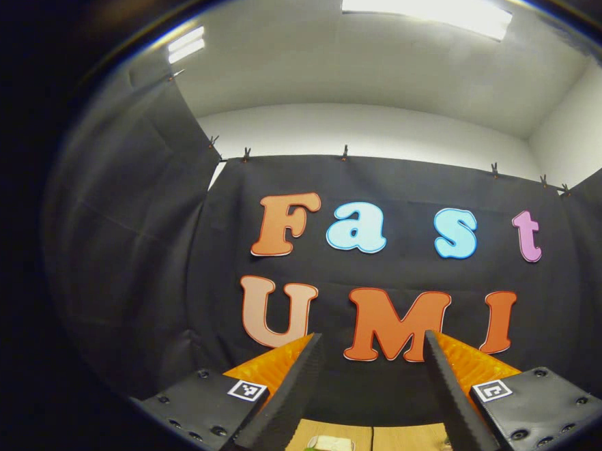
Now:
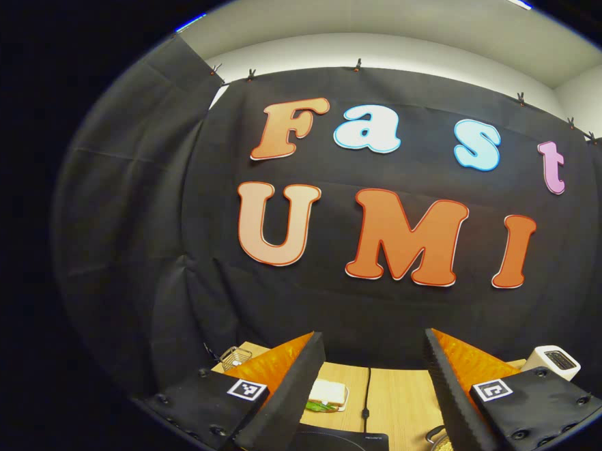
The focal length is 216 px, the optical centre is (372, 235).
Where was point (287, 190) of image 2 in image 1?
[287, 288]
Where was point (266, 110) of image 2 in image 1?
[263, 202]
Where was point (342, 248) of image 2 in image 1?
[340, 337]
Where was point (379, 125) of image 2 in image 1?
[366, 225]
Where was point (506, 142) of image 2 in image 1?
[481, 224]
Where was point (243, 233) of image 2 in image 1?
[247, 320]
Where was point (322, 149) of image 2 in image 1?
[317, 250]
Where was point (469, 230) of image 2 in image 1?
[453, 314]
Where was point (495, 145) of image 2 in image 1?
[472, 230]
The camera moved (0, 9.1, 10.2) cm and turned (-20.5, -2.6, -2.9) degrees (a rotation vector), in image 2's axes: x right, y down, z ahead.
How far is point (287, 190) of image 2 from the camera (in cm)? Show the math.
Same point in image 1: (287, 288)
Lens distortion: too large to triangulate
Depth by eye ≈ 64.8 cm
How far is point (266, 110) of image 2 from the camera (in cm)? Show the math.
Same point in image 1: (263, 202)
Lens distortion: too large to triangulate
Depth by eye ≈ 63.7 cm
